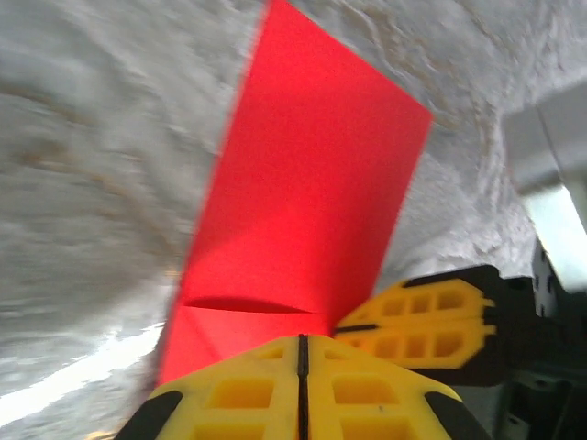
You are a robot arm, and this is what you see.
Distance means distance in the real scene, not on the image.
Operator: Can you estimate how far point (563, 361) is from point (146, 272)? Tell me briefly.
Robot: Close to 12.0 cm.
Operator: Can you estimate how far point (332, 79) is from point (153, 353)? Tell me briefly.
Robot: Close to 10.8 cm.
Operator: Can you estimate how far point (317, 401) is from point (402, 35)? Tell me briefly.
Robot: Close to 13.8 cm.
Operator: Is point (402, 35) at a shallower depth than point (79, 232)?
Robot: no
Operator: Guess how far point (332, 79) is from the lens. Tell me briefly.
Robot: Point (332, 79) sits about 12.6 cm away.
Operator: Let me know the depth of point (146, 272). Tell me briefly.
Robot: It's about 10.2 cm away.
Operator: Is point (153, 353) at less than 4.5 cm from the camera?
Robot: no
